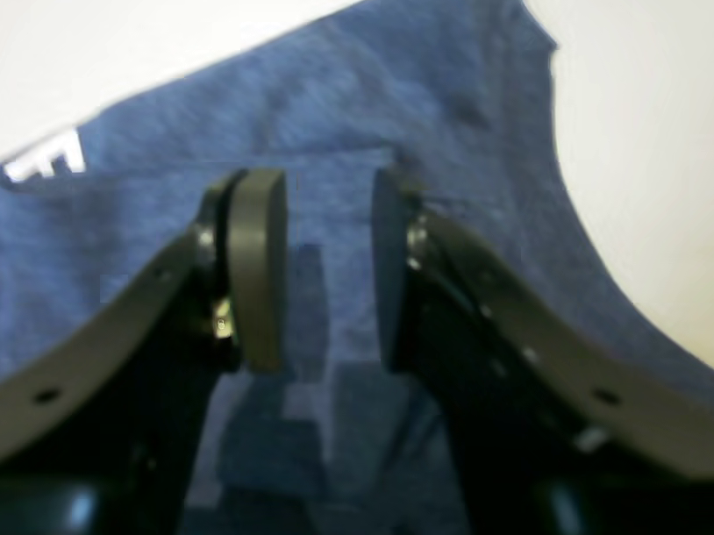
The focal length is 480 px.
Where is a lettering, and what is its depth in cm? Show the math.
Position in the image: (46, 157)
Edges: (3, 166), (81, 149)
Size in the image = sqrt((81 - 3)**2 + (166 - 149)**2) = 80 px
True size ~ 2.9 cm
Distance from the camera = focal length * true size / size in the image = 480 * 2.9 / 80 = 17.4 cm
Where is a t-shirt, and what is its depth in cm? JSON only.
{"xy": [406, 86], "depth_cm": 16.7}
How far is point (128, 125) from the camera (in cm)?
17.3
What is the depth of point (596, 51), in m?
0.17
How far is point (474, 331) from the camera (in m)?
0.07
